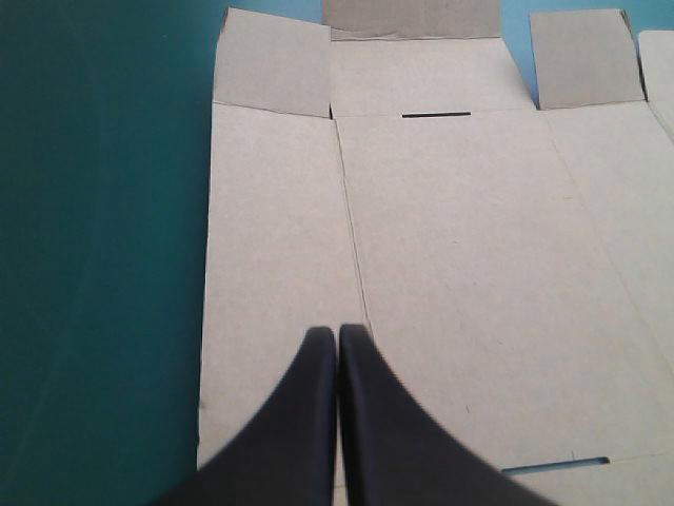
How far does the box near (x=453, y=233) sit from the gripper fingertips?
244 millimetres

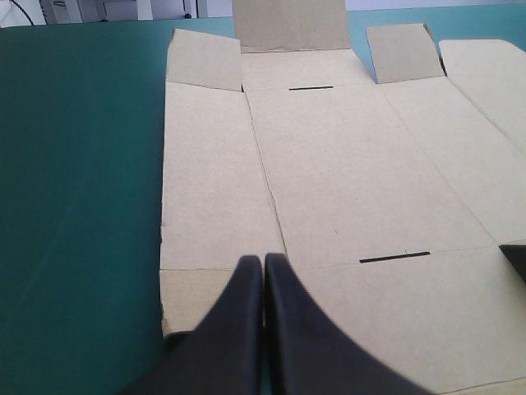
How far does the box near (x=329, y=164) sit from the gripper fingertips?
283 millimetres

